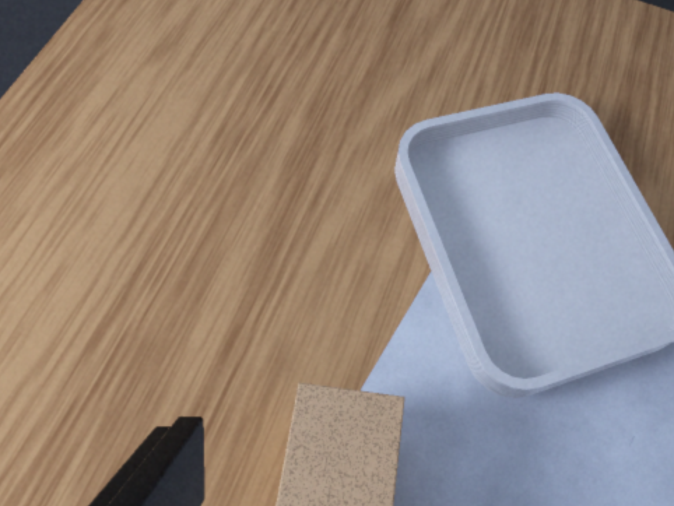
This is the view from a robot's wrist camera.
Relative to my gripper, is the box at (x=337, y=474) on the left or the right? left
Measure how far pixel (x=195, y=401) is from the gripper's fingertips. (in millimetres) 304
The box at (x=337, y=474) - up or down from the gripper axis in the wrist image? down
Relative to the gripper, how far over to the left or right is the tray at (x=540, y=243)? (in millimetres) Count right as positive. +96
